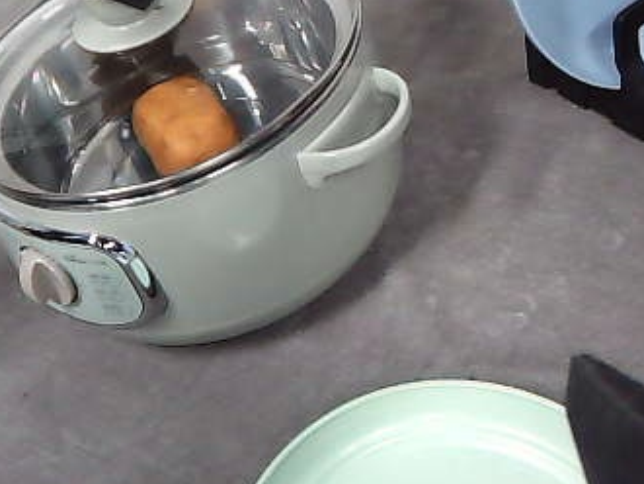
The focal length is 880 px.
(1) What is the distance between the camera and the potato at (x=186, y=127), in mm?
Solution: 508 millimeters
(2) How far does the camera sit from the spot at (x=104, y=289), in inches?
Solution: 17.8 inches
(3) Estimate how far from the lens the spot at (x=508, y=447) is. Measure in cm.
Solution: 43.2 centimeters
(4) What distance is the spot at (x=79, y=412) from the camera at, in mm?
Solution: 511 millimeters
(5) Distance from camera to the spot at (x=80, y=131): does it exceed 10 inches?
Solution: Yep
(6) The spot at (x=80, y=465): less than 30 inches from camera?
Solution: Yep
